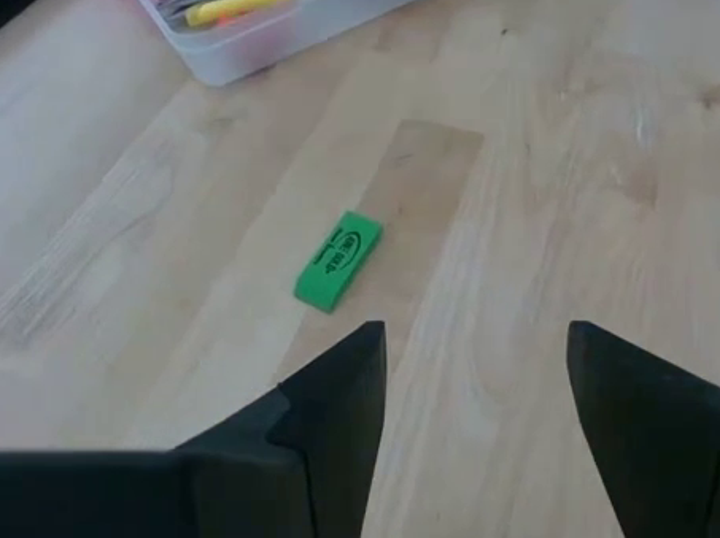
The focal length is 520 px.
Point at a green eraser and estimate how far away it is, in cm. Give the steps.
Position in the image: (331, 269)
Opposite edges: (309, 303), (366, 217)
Size in pixels = √((366 - 309)² + (303 - 217)²) = 103 px
Real size ≈ 4.9 cm
Distance = focal length · real size / size in pixels = 520 · 4.9 / 103 = 24.7 cm
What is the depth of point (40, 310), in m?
0.23
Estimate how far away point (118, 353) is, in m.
0.22
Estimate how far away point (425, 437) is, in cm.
19.7
